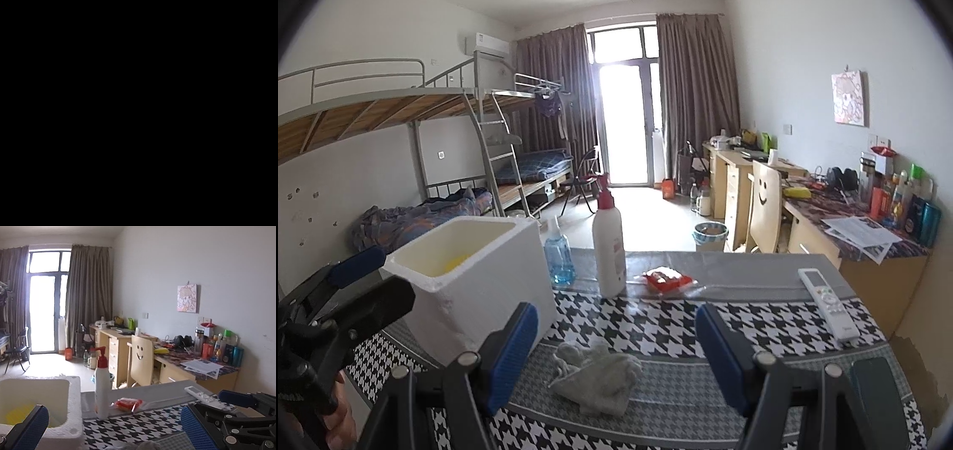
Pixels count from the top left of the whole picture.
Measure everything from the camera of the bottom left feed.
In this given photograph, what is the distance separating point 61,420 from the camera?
10.03 inches

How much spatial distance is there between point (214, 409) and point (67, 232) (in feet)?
14.287

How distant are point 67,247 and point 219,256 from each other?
11.432ft

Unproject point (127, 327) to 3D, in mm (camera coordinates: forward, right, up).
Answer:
(3053, -197, 198)

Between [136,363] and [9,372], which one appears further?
[9,372]

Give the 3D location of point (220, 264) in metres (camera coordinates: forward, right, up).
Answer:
(1.227, 0.777, 0.690)

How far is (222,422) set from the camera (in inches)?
4.77

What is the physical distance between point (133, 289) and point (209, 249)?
1.746 metres

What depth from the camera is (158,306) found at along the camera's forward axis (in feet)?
7.126

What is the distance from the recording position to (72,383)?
0.844ft

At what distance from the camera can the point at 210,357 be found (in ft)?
4.053

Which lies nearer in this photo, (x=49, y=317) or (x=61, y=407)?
(x=61, y=407)

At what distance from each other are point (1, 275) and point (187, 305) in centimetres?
391.4

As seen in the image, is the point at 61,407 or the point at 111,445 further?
the point at 111,445

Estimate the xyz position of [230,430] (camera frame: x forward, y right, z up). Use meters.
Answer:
(0.101, 0.082, -0.072)

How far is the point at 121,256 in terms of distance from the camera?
129.72 inches

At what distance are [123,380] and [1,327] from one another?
3097 mm

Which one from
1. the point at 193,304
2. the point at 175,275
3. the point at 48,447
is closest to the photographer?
the point at 48,447

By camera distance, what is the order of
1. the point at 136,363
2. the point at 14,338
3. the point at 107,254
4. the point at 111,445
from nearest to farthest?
the point at 111,445 → the point at 136,363 → the point at 14,338 → the point at 107,254

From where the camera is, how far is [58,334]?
357.2 centimetres

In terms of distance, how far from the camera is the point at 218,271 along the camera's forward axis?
4.151 feet

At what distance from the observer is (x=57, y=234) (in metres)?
3.034

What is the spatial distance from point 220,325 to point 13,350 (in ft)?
10.383
